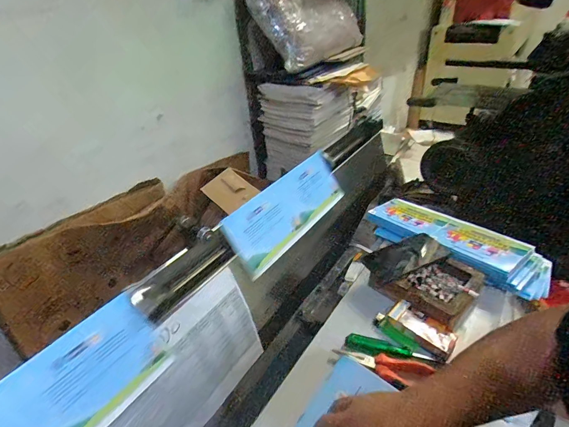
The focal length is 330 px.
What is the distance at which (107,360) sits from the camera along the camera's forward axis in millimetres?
404

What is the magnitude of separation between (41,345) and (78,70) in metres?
0.892

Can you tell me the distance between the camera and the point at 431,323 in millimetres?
553

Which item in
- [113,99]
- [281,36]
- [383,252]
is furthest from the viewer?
[113,99]

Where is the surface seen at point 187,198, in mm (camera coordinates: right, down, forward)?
(-311, -50, 1063)

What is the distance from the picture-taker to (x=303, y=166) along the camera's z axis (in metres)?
0.688

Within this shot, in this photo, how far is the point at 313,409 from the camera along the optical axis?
46.3cm

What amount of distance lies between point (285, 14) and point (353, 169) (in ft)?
2.108

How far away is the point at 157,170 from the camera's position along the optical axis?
1390 mm

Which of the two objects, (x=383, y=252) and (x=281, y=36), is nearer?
(x=383, y=252)

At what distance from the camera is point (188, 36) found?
1083mm

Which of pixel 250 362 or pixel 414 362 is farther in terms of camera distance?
pixel 250 362

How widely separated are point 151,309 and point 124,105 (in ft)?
3.409

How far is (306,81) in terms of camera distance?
1.098 metres

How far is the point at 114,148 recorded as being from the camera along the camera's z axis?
132.0 cm

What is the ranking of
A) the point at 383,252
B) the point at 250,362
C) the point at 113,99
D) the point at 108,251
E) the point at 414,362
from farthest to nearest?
1. the point at 113,99
2. the point at 108,251
3. the point at 383,252
4. the point at 250,362
5. the point at 414,362

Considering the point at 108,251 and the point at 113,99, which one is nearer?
the point at 108,251

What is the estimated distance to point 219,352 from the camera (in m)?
0.528

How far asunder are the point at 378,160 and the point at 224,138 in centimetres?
63.4

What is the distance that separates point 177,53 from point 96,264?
73.5 centimetres

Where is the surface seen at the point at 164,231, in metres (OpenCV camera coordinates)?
(-0.363, 0.053, 0.999)

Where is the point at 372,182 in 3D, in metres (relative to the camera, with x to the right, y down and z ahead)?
(0.389, -0.138, 1.463)

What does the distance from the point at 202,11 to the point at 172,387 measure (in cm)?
103.5
